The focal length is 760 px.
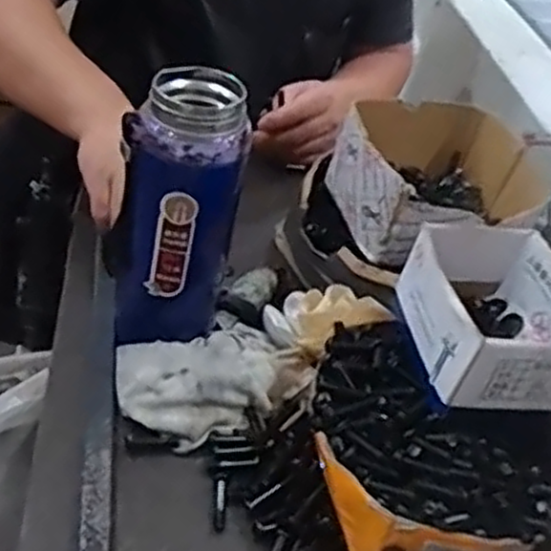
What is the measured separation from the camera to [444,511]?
1.470 ft

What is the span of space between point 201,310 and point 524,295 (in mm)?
230

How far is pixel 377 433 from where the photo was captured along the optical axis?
488 mm

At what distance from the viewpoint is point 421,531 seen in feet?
1.48

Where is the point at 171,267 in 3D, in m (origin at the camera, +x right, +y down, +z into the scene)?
(-0.074, -0.005, 0.533)

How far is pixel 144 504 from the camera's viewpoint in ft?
1.64

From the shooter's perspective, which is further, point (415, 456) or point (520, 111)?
point (520, 111)

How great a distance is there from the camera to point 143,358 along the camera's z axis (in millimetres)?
551

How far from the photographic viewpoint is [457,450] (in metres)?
0.48

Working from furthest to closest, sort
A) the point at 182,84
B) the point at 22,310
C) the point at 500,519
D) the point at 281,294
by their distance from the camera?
1. the point at 22,310
2. the point at 281,294
3. the point at 182,84
4. the point at 500,519

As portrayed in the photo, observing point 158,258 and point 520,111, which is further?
point 520,111

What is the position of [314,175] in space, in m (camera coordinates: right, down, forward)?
(0.034, -0.092, 0.714)

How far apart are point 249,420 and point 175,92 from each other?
0.24 meters

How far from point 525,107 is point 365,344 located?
1.917 ft

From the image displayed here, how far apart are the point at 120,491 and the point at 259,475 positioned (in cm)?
9.4

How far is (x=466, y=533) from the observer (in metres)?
0.45

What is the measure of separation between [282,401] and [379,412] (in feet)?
0.32

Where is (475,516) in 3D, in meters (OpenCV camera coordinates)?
(0.115, 0.140, 0.461)

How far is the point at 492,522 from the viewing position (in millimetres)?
463

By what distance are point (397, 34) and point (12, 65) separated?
24.07 inches

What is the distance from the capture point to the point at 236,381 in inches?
21.64

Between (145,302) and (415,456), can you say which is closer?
(415,456)

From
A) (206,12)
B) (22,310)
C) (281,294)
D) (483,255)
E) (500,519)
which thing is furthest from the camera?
(206,12)
